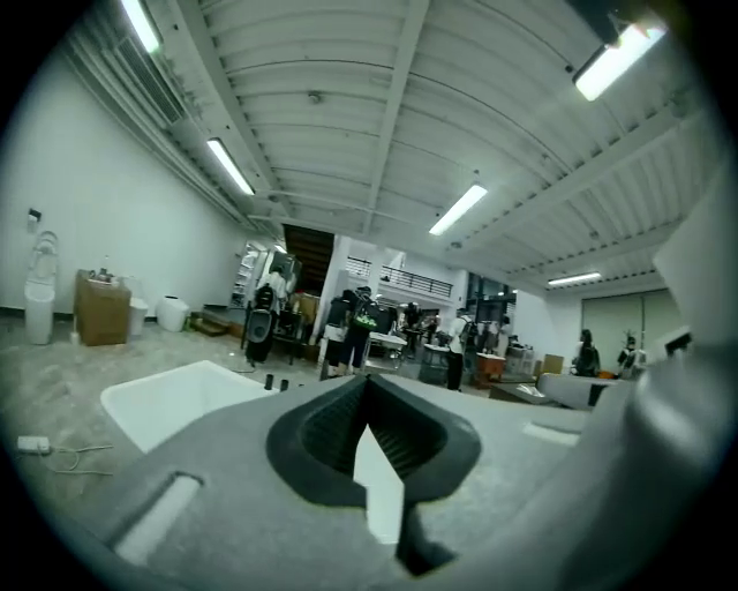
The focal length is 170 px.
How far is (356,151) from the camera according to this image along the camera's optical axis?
1.770m

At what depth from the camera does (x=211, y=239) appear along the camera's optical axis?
310.6 cm

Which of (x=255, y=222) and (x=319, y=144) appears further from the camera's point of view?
(x=255, y=222)

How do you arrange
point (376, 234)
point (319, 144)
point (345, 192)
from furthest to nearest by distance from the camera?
point (376, 234) → point (345, 192) → point (319, 144)

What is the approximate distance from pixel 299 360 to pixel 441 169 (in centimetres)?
363.1

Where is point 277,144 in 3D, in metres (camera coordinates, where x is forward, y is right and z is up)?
(1.737, -1.203, 1.929)

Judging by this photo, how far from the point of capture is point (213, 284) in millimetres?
3492

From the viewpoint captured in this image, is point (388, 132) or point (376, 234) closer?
point (388, 132)

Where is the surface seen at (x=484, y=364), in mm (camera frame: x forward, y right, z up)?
(3425, 2666, -1676)

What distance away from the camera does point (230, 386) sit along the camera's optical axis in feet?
2.556

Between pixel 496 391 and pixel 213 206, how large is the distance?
554.5 cm

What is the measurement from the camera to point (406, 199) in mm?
2442

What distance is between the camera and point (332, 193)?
268.3 centimetres

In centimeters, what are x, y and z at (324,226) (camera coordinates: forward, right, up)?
(352.2, -94.0, 137.3)

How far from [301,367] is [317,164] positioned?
3124 mm

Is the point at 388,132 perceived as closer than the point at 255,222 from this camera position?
Yes

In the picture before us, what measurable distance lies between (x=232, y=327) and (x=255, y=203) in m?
2.739

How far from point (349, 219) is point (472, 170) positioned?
2452 mm

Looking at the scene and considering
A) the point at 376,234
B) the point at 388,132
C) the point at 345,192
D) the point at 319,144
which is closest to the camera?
the point at 388,132

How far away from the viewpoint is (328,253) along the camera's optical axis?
14.644ft

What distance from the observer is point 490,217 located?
87.68 inches

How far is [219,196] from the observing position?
2603 millimetres

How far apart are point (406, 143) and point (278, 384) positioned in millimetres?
3200
